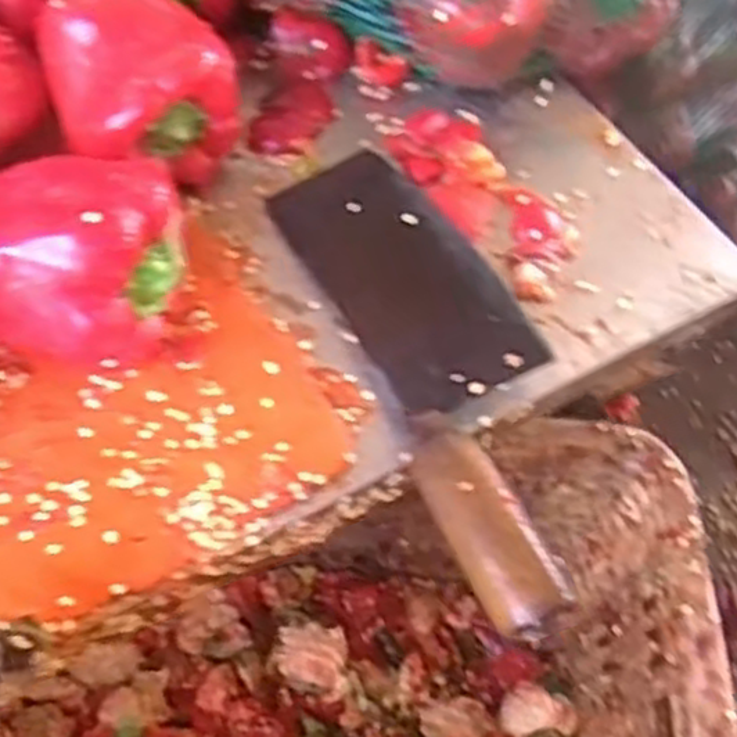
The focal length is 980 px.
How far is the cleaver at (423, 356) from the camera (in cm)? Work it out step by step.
Opposite edges: (339, 161), (575, 598)
Physical span ≈ 21.0 cm
Apparent span = √((575 − 339)² + (598 − 161)²) = 497 px
Distance from the camera = focal length × physical span ÷ apparent span = 980 × 21.0 ÷ 497 = 41.4 cm
